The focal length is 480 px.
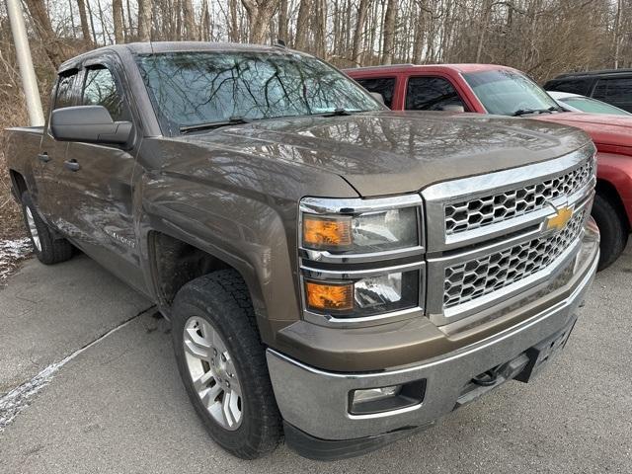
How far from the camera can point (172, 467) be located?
227 centimetres

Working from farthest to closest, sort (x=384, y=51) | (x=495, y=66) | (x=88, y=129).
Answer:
(x=384, y=51) > (x=495, y=66) > (x=88, y=129)

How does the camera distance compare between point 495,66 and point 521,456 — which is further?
point 495,66

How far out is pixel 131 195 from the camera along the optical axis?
2.62 metres

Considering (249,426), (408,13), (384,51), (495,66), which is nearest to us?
(249,426)

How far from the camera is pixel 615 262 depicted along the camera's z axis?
4.61 meters

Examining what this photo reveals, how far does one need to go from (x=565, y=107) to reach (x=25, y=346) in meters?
6.25

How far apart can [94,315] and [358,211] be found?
3068mm

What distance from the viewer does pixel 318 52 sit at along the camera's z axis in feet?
55.5

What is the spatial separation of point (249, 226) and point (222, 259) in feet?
0.83

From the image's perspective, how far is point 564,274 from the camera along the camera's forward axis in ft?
7.22

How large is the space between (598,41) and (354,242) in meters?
23.6

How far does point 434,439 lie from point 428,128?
4.99 feet

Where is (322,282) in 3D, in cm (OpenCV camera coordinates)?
(2, 15, 163)

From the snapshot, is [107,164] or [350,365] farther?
[107,164]

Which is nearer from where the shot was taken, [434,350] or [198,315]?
[434,350]

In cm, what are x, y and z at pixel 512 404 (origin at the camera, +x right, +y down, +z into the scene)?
(106, 91, 262)

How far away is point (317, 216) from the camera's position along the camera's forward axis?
1600 mm

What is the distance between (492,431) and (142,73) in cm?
268

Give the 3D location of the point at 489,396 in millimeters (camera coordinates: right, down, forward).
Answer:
(963, 886, 2689)

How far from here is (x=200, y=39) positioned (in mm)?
17938

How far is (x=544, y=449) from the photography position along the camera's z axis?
229cm

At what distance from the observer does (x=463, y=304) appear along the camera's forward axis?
70.8 inches
